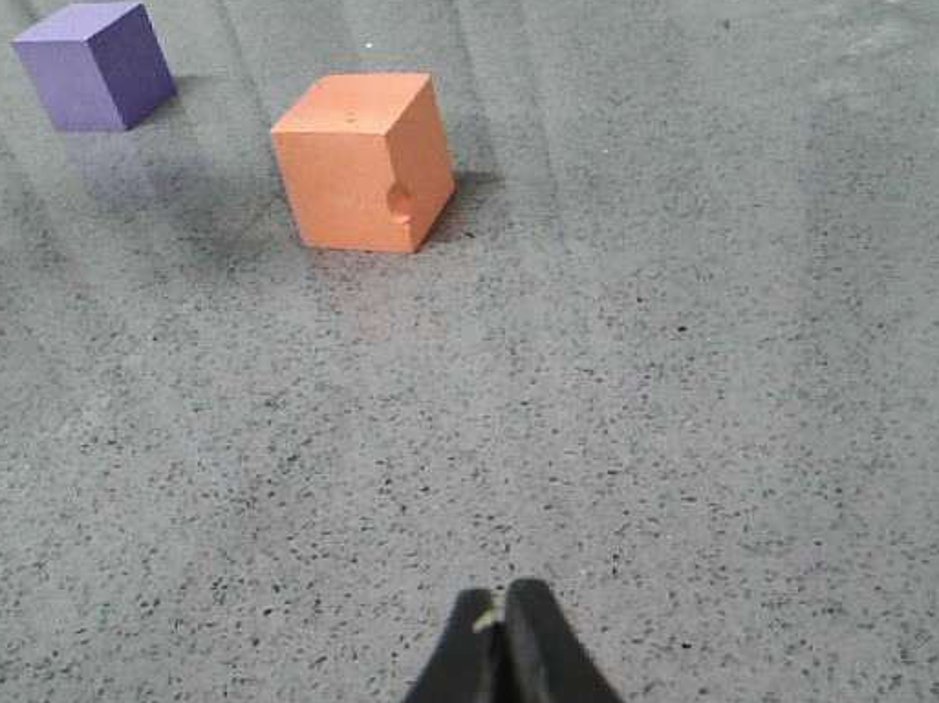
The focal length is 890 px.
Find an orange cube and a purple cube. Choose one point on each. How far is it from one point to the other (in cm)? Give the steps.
Orange cube: at (361, 145), depth ≈ 39.0 cm
Purple cube: at (92, 57), depth ≈ 55.7 cm
Difference across the image ≈ 21.8 cm
Depth difference = 55.7 - 39.0 = 16.7 cm
Straight-line distance = sqrt(difference across the image^2 + depth difference^2) = sqrt(21.8^2 + 16.7^2) = 27.5 cm
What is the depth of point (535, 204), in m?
0.43
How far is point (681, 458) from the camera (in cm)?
29.4
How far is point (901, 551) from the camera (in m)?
0.25
